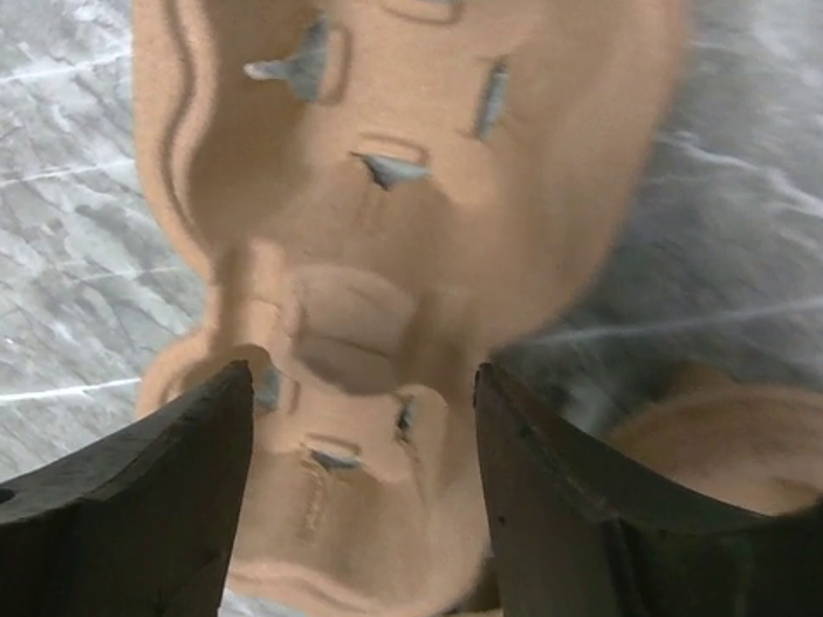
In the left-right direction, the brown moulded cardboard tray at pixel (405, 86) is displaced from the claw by 1.0 cm right.
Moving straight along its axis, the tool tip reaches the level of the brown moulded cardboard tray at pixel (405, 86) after 7.0 cm.
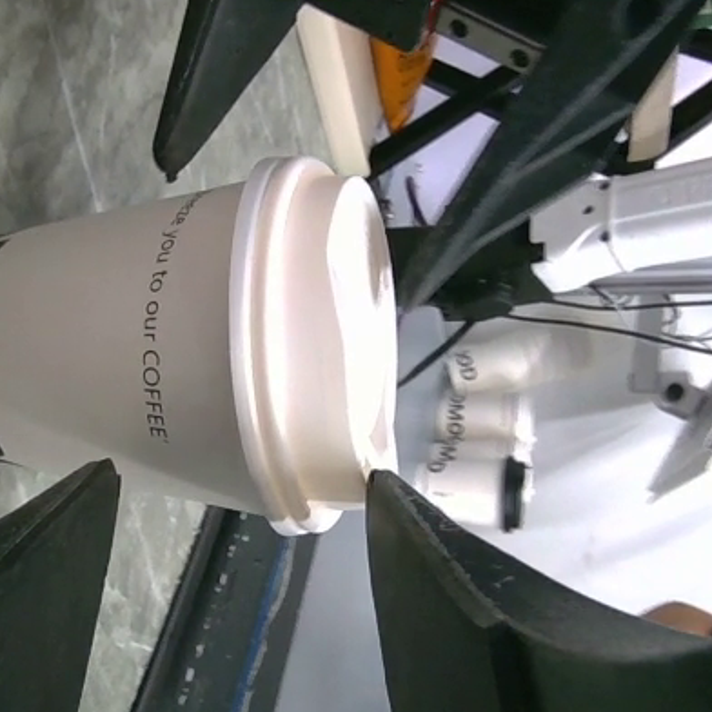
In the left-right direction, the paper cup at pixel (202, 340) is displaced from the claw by 0.6 cm left.
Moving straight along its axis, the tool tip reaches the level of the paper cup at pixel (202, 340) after 1.3 cm.
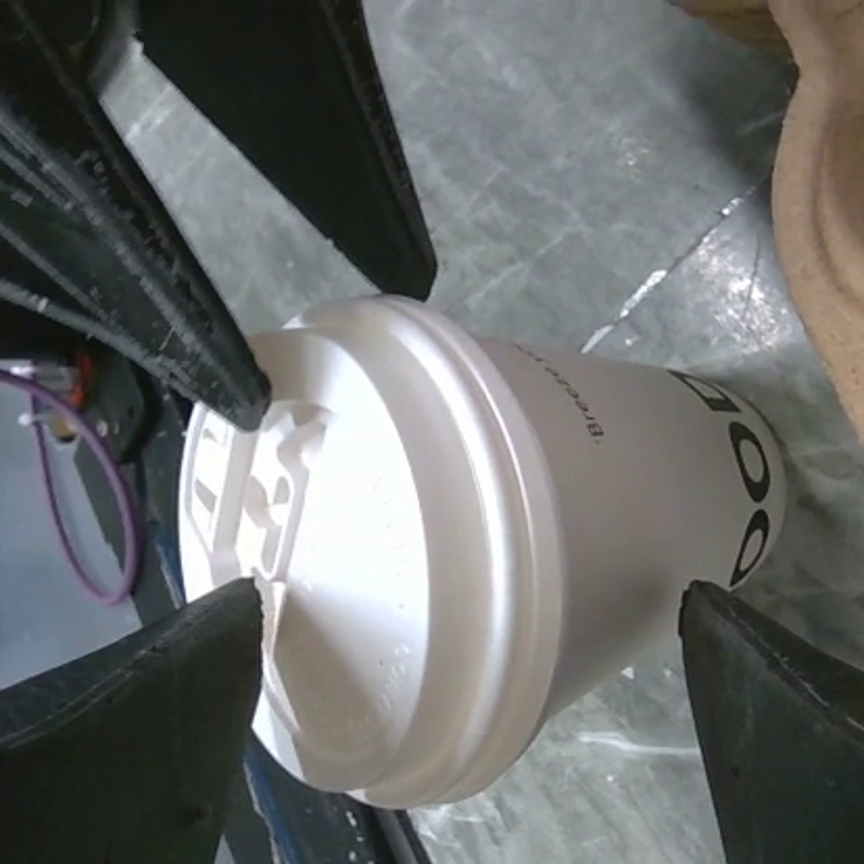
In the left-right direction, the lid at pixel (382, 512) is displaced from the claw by 1.2 cm left.
